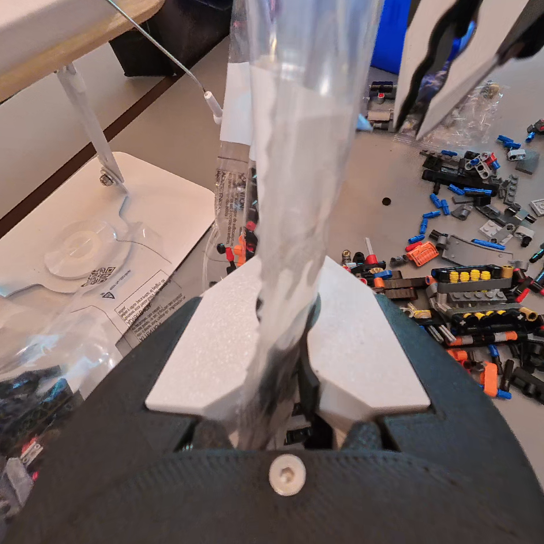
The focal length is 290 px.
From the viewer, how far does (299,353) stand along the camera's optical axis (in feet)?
0.261

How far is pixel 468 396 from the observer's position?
0.063 meters

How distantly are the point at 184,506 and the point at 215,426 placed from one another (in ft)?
0.049

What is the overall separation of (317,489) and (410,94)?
25.9cm

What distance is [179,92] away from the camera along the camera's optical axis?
1.274 feet

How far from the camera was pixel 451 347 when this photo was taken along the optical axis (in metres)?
0.212

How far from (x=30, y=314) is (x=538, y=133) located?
0.533 metres

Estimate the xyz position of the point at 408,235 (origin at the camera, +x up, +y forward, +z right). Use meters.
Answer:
(0.034, 0.266, 0.129)

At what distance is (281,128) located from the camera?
0.199 feet

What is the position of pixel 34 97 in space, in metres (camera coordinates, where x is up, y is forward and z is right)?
(0.229, 0.404, -0.307)

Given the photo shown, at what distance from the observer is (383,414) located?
0.200 ft

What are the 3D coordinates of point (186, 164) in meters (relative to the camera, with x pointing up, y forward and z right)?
(0.119, 0.330, -0.092)

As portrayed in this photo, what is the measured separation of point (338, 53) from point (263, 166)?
0.026 metres

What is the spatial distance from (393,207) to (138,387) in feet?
0.906

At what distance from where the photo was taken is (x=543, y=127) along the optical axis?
30.0 cm

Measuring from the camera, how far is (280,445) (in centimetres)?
19.8

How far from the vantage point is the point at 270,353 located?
7.5cm

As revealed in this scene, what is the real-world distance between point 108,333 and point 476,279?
0.951 feet
